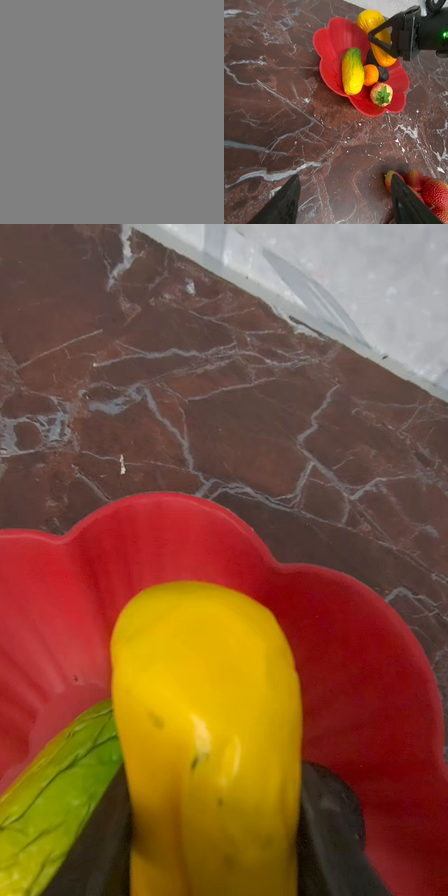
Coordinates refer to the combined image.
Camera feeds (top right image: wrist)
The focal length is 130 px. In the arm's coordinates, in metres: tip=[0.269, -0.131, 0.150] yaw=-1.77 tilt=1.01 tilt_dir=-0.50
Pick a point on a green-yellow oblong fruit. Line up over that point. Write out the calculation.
Green-yellow oblong fruit: pixel (352, 72)
Spot straight below the gripper: (306, 181)
Error right in the picture ≈ 0.062 m
Error up in the picture ≈ 0.191 m
Picture right, in the arm's axes = (cos(yaw), sin(yaw)) = (cos(-1.77), sin(-1.77)) = (-0.198, -0.980)
Picture up, in the arm's axes = (-sin(yaw), cos(yaw)) = (0.980, -0.198)
Move = error right * picture right + error up * picture up = 0.062 * (-0.198, -0.980) + 0.191 * (0.980, -0.198) = (0.175, -0.099) m
Target = tip + move = (0.269, -0.131) + (0.175, -0.099) = (0.444, -0.230) m
Distance to move = sqrt(0.175^2 + (-0.099)^2) = 0.201 m
Lined up before moving (within 0.02 m)? 0.201 >= 0.02, so no
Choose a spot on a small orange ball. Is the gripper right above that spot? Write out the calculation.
Small orange ball: pixel (370, 75)
Spot straight below the gripper: (306, 181)
Error right in the picture ≈ 0.112 m
Error up in the picture ≈ 0.203 m
Picture right, in the arm's axes = (cos(yaw), sin(yaw)) = (cos(-1.77), sin(-1.77)) = (-0.198, -0.980)
Picture up, in the arm's axes = (-sin(yaw), cos(yaw)) = (0.980, -0.198)
Move = error right * picture right + error up * picture up = 0.112 * (-0.198, -0.980) + 0.203 * (0.980, -0.198) = (0.177, -0.150) m
Target = tip + move = (0.269, -0.131) + (0.177, -0.150) = (0.446, -0.281) m
Distance to move = sqrt(0.177^2 + (-0.150)^2) = 0.232 m
Lined up (within 0.02 m)? 0.232 >= 0.02, so no
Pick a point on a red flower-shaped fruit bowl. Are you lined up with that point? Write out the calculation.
Red flower-shaped fruit bowl: pixel (335, 42)
Spot straight below the gripper: (306, 181)
Error right in the picture ≈ 0.027 m
Error up in the picture ≈ 0.278 m
Picture right, in the arm's axes = (cos(yaw), sin(yaw)) = (cos(-1.77), sin(-1.77)) = (-0.198, -0.980)
Picture up, in the arm's axes = (-sin(yaw), cos(yaw)) = (0.980, -0.198)
Move = error right * picture right + error up * picture up = 0.027 * (-0.198, -0.980) + 0.278 * (0.980, -0.198) = (0.267, -0.082) m
Target = tip + move = (0.269, -0.131) + (0.267, -0.082) = (0.536, -0.213) m
Distance to move = sqrt(0.267^2 + (-0.082)^2) = 0.279 m
Lined up (within 0.02 m)? 0.279 >= 0.02, so no
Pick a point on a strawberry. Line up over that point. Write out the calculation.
Strawberry: pixel (381, 91)
Spot straight below the gripper: (306, 181)
Error right in the picture ≈ 0.126 m
Error up in the picture ≈ 0.157 m
Picture right, in the arm's axes = (cos(yaw), sin(yaw)) = (cos(-1.77), sin(-1.77)) = (-0.198, -0.980)
Picture up, in the arm's axes = (-sin(yaw), cos(yaw)) = (0.980, -0.198)
Move = error right * picture right + error up * picture up = 0.126 * (-0.198, -0.980) + 0.157 * (0.980, -0.198) = (0.129, -0.155) m
Target = tip + move = (0.269, -0.131) + (0.129, -0.155) = (0.398, -0.286) m
Distance to move = sqrt(0.129^2 + (-0.155)^2) = 0.202 m
Lined up before moving (within 0.02 m)? 0.202 >= 0.02, so no
